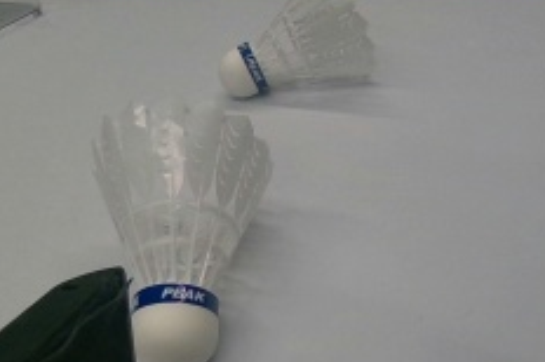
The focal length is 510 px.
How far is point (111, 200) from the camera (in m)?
0.16
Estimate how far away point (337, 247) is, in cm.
19.2
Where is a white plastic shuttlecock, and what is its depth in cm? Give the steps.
Pixel: (182, 158)
Edge pixels: (167, 101), (218, 321)
Apparent span = √((218 − 167)² + (321 − 101)²) = 226 px
Actual span ≈ 7.0 cm
Distance = focal length × actual span / apparent span = 510 × 7.0 / 226 = 15.8 cm
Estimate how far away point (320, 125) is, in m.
0.26
